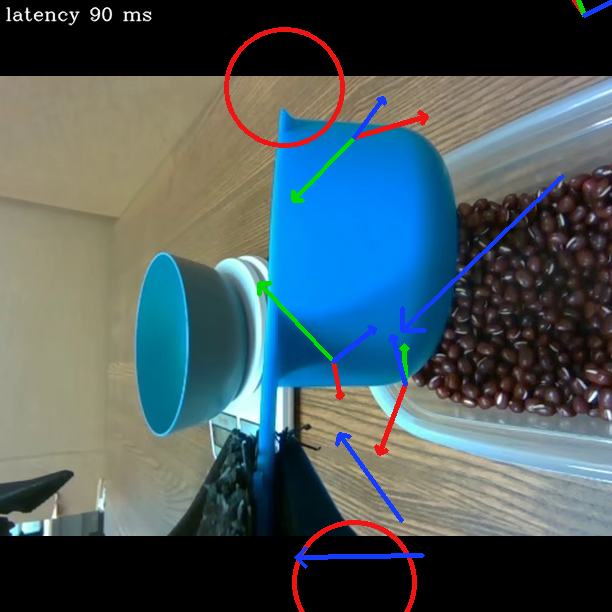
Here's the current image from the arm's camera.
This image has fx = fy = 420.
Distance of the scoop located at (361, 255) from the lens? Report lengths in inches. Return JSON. {"result_in": 3.6}
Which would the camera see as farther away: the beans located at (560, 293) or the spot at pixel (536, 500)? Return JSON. {"result": "spot at pixel (536, 500)"}
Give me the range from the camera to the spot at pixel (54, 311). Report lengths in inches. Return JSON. {"result_in": 37.8}
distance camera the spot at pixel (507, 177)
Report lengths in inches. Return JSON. {"result_in": 6.7}
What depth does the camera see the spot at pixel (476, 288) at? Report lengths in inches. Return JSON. {"result_in": 7.6}
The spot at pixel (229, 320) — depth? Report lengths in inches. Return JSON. {"result_in": 13.3}
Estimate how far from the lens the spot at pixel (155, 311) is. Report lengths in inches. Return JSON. {"result_in": 17.3}
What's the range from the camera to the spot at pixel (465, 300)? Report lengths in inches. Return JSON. {"result_in": 7.7}
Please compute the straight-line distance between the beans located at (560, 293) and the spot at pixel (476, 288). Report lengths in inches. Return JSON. {"result_in": 1.3}
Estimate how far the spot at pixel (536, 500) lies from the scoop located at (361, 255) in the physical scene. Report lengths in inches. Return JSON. {"result_in": 7.2}
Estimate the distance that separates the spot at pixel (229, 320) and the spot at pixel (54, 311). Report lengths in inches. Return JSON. {"result_in": 32.8}
